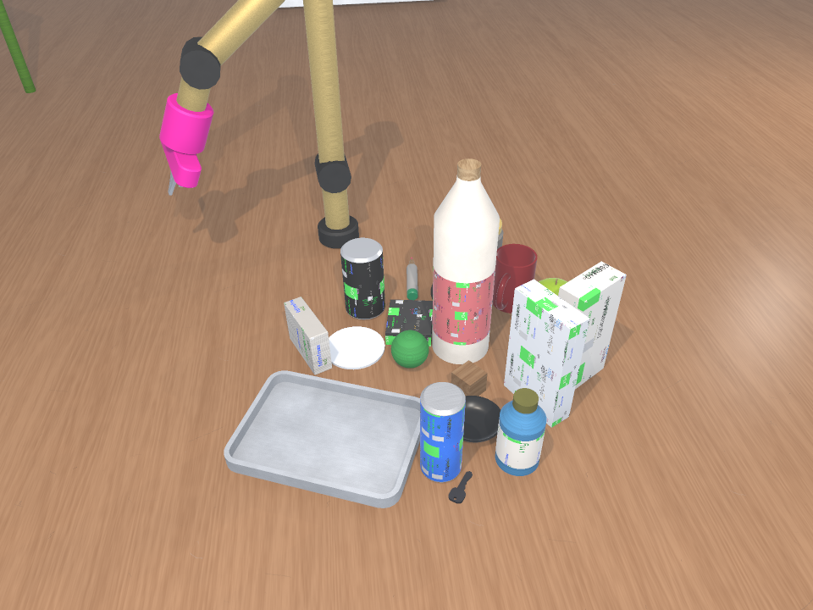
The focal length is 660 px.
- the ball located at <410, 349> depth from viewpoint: 95 centimetres.
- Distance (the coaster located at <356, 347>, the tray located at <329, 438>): 18 centimetres.
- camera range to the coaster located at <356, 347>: 102 centimetres.
